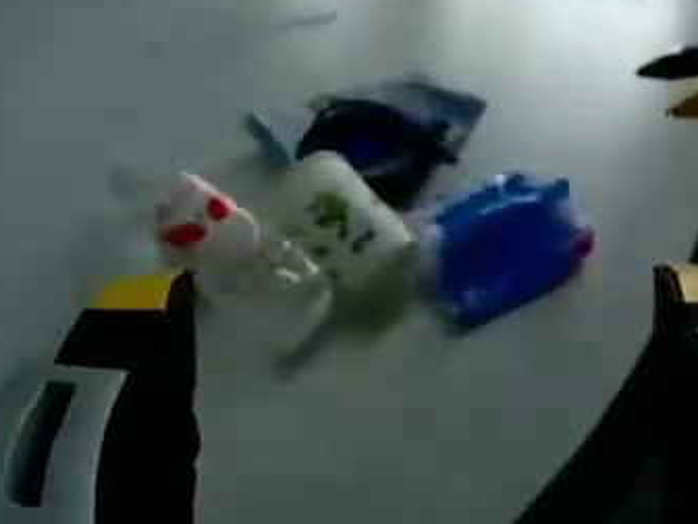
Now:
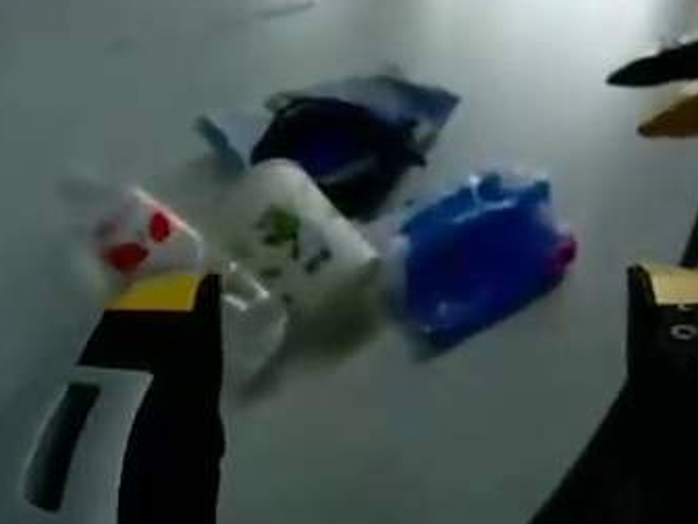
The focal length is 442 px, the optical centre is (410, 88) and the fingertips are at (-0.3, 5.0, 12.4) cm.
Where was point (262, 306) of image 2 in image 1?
[311, 281]
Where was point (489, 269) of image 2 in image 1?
[511, 259]
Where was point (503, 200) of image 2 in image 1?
[528, 194]
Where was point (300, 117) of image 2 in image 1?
[338, 118]
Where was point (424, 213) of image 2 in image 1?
[454, 206]
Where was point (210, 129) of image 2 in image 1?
[257, 127]
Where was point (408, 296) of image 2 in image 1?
[440, 280]
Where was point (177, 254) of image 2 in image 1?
[233, 234]
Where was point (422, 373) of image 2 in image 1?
[450, 351]
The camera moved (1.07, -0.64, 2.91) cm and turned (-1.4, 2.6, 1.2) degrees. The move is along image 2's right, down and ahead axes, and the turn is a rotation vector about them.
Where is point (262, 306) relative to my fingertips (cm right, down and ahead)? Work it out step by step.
Match in image 1: (311, 281)
Lens distortion: too large to triangulate
Estimated depth ≈ 18.6 cm
Right of the camera ≈ -7.1 cm
Down from the camera ≈ 10.5 cm
From the fingertips = (right, down, depth) − fingertips = (-7.1, 10.5, 18.6) − (-0.3, 5.0, 12.4) = (-6.8, 5.5, 6.2) cm
Between the fingers? no
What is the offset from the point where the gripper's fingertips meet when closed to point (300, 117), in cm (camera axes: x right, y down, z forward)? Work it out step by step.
Match in image 1: (338, 118)
Lens distortion: too large to triangulate
Estimated depth ≈ 35.3 cm
Right of the camera ≈ -9.0 cm
Down from the camera ≈ 2.3 cm
From the fingertips = (right, down, depth) − fingertips = (-9.0, 2.3, 35.3) − (-0.3, 5.0, 12.4) = (-8.7, -2.7, 22.9) cm
Between the fingers? no
